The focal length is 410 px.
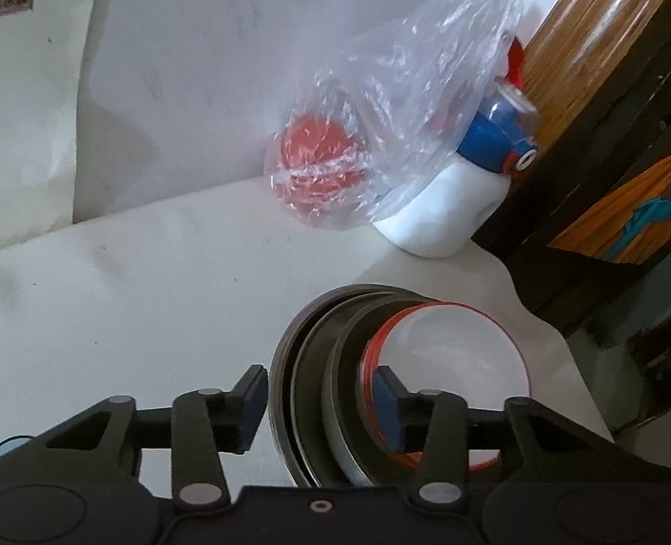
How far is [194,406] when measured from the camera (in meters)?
0.092

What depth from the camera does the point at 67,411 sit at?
0.166 meters

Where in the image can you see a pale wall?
(219, 65)

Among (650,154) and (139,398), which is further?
(650,154)

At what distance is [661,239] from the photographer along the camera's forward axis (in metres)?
0.870

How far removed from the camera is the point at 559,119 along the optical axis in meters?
0.321

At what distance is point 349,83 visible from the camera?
249mm

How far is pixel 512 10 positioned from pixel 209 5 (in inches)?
6.73

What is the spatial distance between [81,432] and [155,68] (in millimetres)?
197

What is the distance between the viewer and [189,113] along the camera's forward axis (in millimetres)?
238

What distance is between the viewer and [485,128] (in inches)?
10.41

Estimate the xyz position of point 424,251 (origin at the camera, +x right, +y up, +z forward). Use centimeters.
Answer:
(7.6, 1.8, 34.3)

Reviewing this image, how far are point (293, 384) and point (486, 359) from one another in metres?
0.100

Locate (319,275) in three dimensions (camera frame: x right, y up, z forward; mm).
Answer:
(-11, -2, 293)

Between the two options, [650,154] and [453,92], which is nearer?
[453,92]

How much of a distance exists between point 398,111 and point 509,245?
47.5 cm

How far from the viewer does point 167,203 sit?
0.273 meters

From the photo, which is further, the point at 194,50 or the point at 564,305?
the point at 564,305
